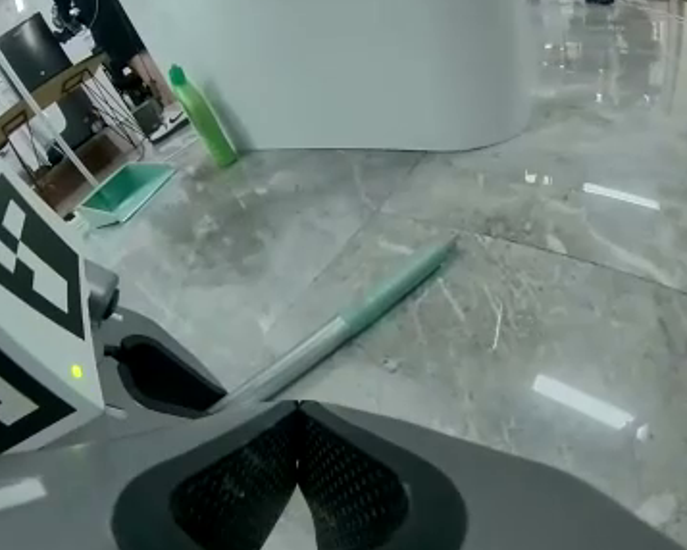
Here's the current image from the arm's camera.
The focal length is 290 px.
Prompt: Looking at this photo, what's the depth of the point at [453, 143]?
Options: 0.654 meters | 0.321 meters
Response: 0.321 meters

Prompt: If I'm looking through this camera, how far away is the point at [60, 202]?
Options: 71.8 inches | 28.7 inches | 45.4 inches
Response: 71.8 inches

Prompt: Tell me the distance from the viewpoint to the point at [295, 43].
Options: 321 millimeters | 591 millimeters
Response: 321 millimeters

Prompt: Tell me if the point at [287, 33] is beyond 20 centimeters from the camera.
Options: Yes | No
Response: Yes

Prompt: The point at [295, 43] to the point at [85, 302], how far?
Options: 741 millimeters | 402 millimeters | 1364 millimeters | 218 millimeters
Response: 402 millimeters

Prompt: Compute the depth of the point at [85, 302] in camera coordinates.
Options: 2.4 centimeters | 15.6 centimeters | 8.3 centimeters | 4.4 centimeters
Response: 8.3 centimeters

